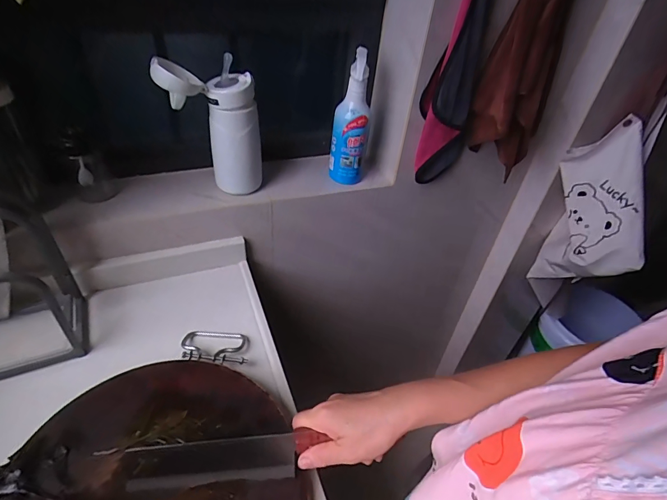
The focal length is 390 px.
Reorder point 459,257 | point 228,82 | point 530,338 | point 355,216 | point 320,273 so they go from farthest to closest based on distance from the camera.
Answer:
point 530,338, point 459,257, point 320,273, point 355,216, point 228,82

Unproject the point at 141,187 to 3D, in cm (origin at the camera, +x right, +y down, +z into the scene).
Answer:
(-34.0, -11.0, 68.6)

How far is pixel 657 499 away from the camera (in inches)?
6.75

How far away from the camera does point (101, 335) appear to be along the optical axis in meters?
0.58

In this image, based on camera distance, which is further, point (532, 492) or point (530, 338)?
point (530, 338)

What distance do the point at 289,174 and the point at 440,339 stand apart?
70.9 centimetres

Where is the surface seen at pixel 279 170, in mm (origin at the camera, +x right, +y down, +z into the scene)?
(-102, -152, 740)

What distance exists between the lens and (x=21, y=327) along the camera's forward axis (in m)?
0.57

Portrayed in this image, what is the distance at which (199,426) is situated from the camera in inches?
17.32

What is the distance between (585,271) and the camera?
0.80m

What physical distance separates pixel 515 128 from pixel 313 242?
423mm

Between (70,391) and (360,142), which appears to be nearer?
(70,391)

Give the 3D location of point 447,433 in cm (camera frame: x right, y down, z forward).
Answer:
(11.0, 17.6, 37.2)

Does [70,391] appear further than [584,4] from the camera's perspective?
No

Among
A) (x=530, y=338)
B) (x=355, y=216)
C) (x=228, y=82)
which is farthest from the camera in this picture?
(x=530, y=338)

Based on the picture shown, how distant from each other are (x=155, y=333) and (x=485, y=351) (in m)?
1.03

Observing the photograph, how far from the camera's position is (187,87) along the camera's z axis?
549mm

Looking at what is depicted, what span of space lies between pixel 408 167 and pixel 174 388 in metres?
0.52

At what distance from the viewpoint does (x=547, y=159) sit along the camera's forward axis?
2.824 feet

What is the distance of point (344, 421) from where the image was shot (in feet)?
1.19

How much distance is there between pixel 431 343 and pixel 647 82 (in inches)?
30.81

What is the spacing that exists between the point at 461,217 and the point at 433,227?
70 mm

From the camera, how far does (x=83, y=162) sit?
2.030ft
